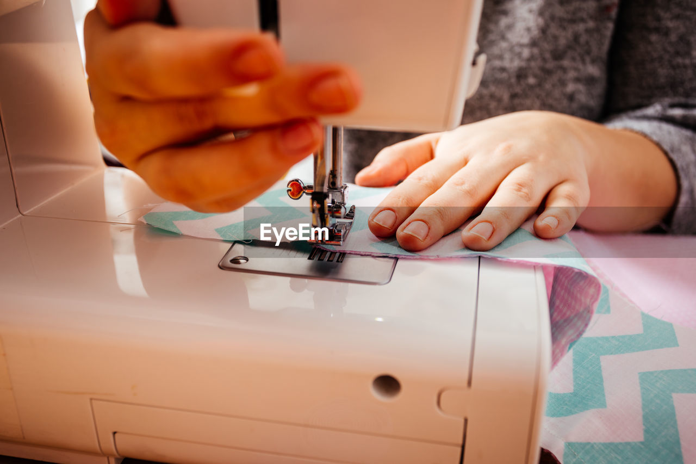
farther target (the spot at [652, 288], the throat plate near [306, 263]) - the spot at [652, 288]
farther target (the presser foot near [325, 211], the spot at [466, 353]) - the presser foot near [325, 211]
the spot at [444, 106] observed depth - 29 centimeters
